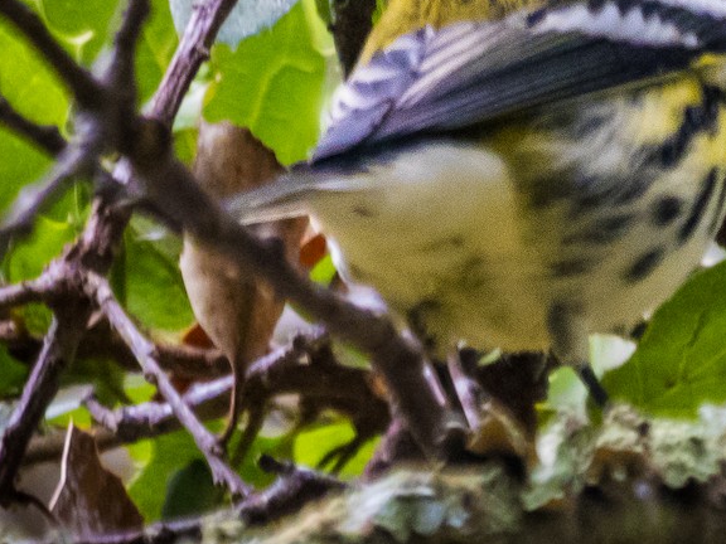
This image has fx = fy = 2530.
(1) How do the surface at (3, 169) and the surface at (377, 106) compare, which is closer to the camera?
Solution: the surface at (377, 106)
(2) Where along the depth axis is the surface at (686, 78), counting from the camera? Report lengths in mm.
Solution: 316 millimeters
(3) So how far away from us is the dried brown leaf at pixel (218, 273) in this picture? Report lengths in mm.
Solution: 298 millimeters
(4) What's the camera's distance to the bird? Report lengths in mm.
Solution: 307 millimeters
